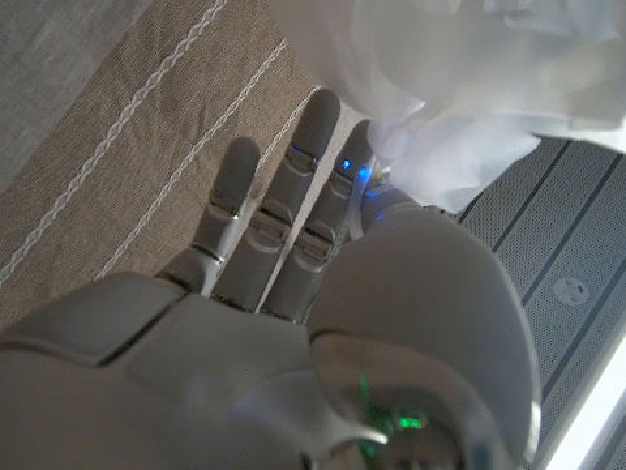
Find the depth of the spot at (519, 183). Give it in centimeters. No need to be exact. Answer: The depth is 146cm.
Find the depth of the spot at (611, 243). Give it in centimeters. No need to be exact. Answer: Roughly 119cm from the viewpoint.
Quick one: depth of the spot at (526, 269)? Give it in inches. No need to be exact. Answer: 50in.
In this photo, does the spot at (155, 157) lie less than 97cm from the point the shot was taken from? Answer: Yes
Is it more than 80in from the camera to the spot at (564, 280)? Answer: No
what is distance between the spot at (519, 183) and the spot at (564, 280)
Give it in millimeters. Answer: About 490mm.
